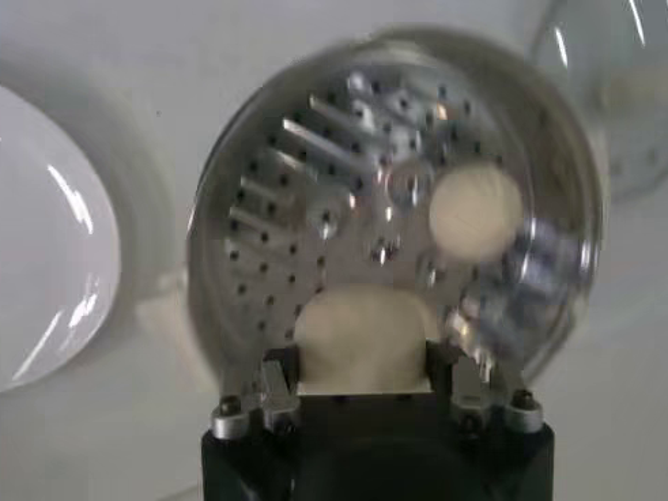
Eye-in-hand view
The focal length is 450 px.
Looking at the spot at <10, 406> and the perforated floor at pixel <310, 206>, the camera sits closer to the perforated floor at pixel <310, 206>.
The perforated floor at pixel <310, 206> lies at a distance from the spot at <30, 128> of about 261 mm.
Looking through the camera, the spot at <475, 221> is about 340 mm away.
